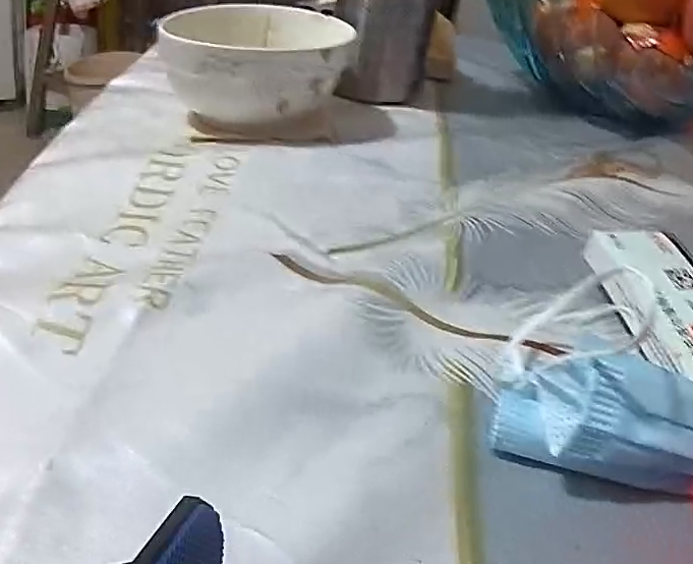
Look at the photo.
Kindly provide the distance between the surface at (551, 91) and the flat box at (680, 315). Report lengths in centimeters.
32.7 centimeters
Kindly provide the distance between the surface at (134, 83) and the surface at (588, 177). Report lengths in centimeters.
32.1 centimeters
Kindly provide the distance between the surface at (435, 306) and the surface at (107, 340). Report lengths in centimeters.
12.7 centimeters
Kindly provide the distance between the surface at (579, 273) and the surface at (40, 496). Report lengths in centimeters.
24.1 centimeters
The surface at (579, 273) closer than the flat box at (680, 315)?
no
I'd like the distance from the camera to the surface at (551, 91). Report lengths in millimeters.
495 millimeters
